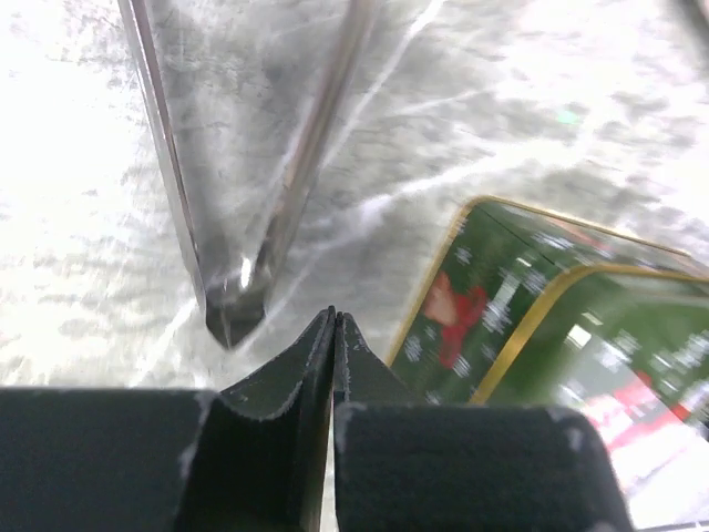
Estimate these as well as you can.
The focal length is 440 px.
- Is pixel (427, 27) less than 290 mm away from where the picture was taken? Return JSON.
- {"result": true}
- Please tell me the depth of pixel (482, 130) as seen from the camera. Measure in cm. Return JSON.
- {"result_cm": 16.4}
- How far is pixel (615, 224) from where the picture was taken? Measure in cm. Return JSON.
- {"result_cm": 21.3}
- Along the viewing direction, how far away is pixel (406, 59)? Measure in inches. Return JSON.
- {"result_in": 5.6}
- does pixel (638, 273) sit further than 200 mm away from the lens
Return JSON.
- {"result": false}
